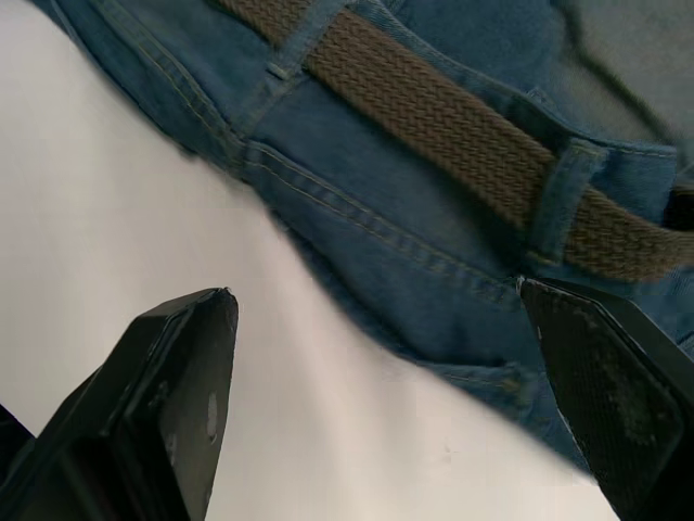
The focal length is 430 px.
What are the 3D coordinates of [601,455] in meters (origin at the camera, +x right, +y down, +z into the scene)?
(0.043, 0.033, 0.070)

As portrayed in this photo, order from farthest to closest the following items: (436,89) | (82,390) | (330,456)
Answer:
(330,456) > (436,89) > (82,390)

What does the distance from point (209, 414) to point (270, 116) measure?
13.1cm

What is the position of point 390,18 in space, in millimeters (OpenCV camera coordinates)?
(17, -90, 160)

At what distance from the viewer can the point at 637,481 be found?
0.06 meters

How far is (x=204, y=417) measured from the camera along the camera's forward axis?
7.4cm

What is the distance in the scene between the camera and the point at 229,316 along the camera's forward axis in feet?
0.32

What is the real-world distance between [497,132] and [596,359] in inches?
3.59

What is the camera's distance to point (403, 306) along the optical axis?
0.556 feet

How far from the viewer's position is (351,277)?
17.3 cm

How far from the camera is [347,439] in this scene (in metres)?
0.22

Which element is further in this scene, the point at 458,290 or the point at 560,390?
the point at 458,290

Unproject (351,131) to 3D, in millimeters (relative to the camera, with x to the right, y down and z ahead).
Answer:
(3, -48, 164)

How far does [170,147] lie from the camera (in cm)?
23.1

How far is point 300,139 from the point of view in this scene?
6.65 inches

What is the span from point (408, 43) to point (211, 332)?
0.13 metres

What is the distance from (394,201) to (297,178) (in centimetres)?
4.0

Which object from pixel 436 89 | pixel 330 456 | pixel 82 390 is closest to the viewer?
pixel 82 390

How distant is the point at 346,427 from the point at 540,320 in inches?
6.21

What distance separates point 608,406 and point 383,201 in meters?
0.11

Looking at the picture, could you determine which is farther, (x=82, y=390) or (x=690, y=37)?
(x=690, y=37)

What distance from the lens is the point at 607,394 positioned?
67mm

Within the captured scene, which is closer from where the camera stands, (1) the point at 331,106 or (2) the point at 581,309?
(2) the point at 581,309
